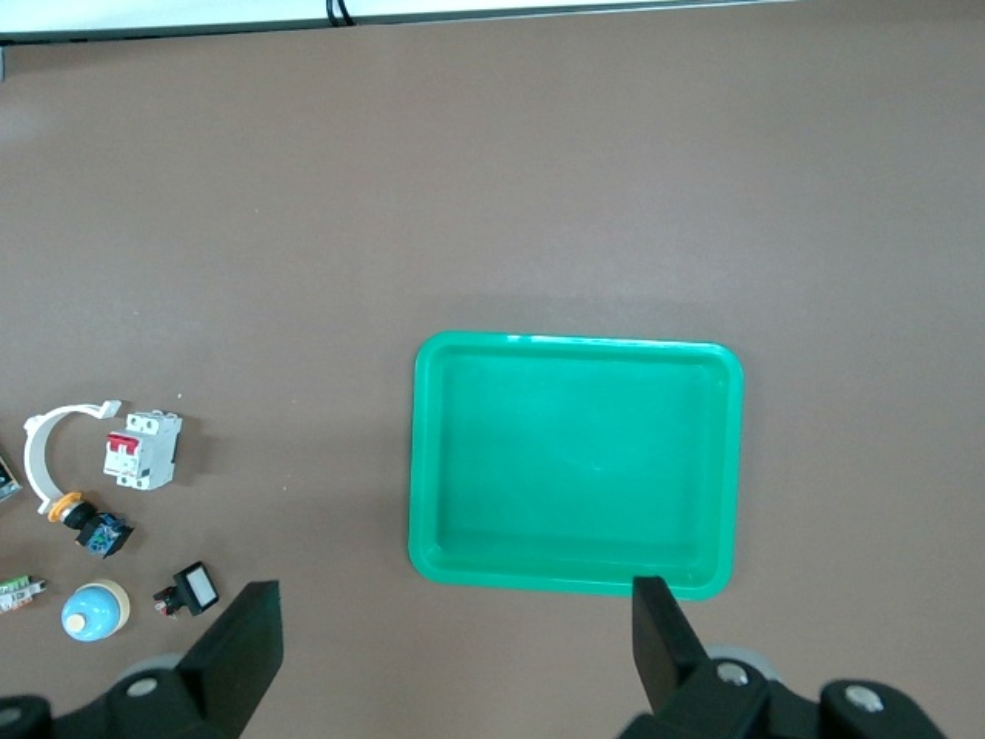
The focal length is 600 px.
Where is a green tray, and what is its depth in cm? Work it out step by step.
Pixel: (576, 461)
Edges: (412, 456), (738, 473)
Size in the image = sqrt((738 - 412)**2 + (473 - 456)**2) = 326 px
Actual size ~ 33.4 cm
Depth = focal length * actual size / size in the image = 600 * 33.4 / 326 = 61.5 cm
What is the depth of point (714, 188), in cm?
61.3
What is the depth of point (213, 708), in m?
0.114
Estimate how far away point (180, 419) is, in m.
0.665
